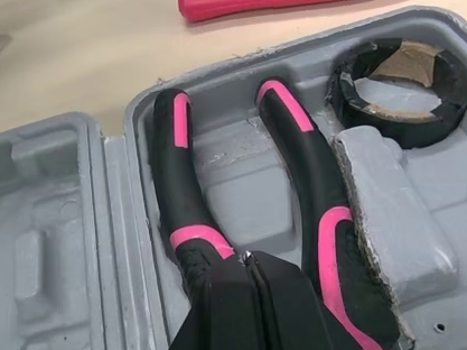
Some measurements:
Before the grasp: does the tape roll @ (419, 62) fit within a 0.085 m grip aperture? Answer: Yes.
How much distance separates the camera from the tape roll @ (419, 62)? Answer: About 15.4 cm.
